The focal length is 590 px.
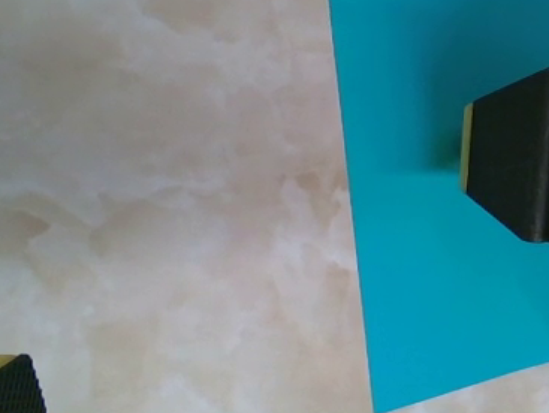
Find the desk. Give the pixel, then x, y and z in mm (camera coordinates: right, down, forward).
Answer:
(78, 109), at (-61, -30, 186)

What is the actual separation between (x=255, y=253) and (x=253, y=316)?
0.070 feet

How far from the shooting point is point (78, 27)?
0.19 metres

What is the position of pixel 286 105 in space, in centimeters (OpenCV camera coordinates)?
(0.5, -3.8, 21.9)

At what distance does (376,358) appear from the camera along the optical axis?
0.23 metres

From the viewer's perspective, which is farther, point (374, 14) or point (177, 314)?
point (374, 14)

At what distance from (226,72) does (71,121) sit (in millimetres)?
56

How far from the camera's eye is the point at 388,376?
229mm

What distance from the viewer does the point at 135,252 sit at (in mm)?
190

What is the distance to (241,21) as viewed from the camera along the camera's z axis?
0.704 feet

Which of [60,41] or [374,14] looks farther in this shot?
[374,14]

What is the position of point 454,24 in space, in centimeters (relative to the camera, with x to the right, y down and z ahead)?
(8.3, -8.4, 26.3)

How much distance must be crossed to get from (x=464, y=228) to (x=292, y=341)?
0.313ft

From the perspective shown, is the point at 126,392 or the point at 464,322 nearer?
the point at 126,392

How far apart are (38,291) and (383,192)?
0.13 metres

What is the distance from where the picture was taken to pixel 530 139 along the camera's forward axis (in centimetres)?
19.4

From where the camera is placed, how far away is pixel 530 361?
264 millimetres

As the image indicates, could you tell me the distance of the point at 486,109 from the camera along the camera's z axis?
212mm
